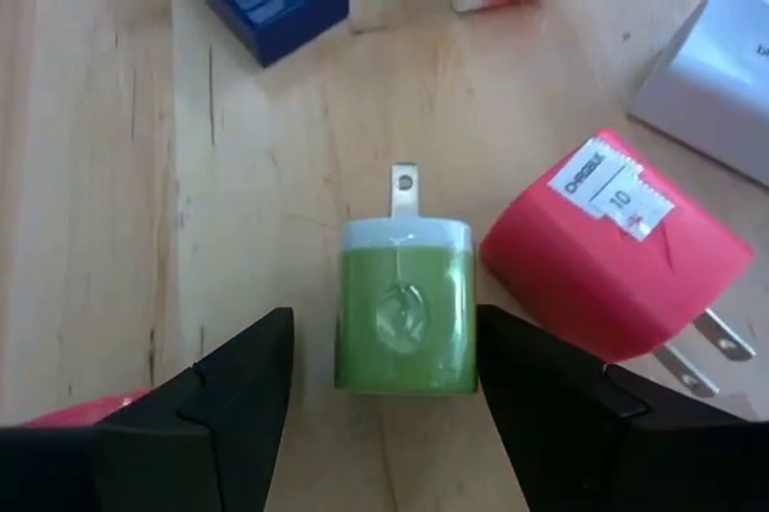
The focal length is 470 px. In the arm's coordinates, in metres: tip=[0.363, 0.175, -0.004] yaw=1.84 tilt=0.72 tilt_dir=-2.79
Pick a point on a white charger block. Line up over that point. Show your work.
White charger block: at (721, 97)
Where the gripper would land: (396, 334)
Gap right in the picture ≈ 0.083 m
Gap up in the picture ≈ 0.057 m
Picture right, in the arm's axes = (cos(yaw), sin(yaw)) = (cos(1.84), sin(1.84)) = (-0.266, 0.964)
Picture up, in the arm's axes = (-sin(yaw), cos(yaw)) = (-0.964, -0.266)
Move = gap right × picture right + gap up × picture up = 0.083 × (-0.266, 0.964) + 0.057 × (-0.964, -0.266) = (-0.077, 0.065) m
New position = tip + move = (0.363, 0.175) + (-0.077, 0.065) = (0.286, 0.240) m
Length of the move = √((-0.077)² + 0.065²) = 0.101 m
Lined up before the move (within 0.02 m)? 0.101 ≥ 0.02, so no
